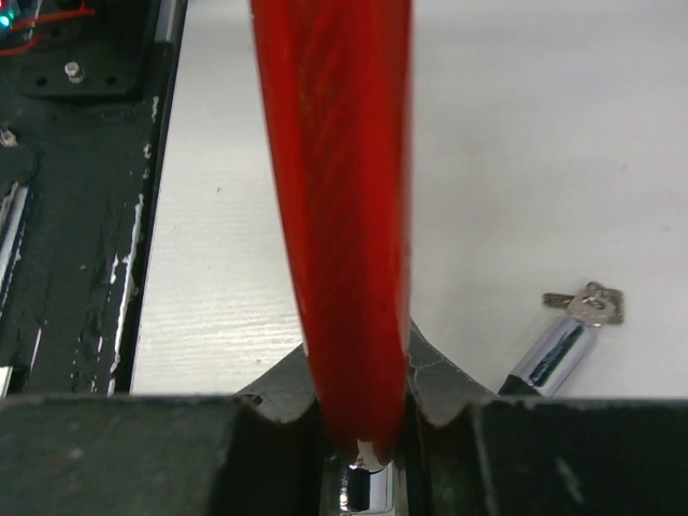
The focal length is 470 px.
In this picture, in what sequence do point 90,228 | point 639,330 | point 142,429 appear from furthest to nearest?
point 90,228
point 639,330
point 142,429

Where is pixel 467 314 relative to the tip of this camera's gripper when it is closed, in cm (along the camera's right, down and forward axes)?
(5.4, 1.1, 8.0)

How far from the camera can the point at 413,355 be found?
9.7 cm

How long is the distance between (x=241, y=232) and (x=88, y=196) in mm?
87

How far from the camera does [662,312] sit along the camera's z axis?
22.7 centimetres

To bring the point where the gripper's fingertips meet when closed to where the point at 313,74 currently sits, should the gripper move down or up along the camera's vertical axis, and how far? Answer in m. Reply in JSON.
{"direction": "up", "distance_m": 0.035}

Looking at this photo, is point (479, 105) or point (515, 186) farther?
point (479, 105)

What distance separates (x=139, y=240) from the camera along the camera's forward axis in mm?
251

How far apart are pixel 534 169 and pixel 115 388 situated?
0.811ft

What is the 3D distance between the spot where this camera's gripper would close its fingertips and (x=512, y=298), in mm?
114

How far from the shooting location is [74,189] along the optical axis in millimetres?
262

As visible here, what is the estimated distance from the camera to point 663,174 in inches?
10.24

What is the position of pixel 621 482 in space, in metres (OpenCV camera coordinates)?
(0.019, 0.015, 0.030)

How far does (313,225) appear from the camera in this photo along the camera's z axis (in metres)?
0.05

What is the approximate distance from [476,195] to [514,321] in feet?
0.24

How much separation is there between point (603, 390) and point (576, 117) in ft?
0.54

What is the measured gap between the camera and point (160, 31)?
0.31 metres

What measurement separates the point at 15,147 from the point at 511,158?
11.10 inches

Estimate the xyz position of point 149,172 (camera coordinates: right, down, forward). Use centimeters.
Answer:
(-10.9, -4.8, 26.8)

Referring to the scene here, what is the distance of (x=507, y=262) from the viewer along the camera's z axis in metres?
0.24

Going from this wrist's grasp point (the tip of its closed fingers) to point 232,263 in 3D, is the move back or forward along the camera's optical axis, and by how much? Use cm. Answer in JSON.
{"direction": "forward", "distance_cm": 9.5}

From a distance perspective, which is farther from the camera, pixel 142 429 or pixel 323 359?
pixel 323 359

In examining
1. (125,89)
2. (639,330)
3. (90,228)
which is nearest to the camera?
(639,330)

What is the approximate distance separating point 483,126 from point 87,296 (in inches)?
9.32

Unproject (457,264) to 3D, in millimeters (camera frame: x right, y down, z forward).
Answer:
(60, 4, 240)

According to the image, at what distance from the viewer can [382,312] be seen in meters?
0.06

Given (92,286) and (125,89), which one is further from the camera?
(125,89)
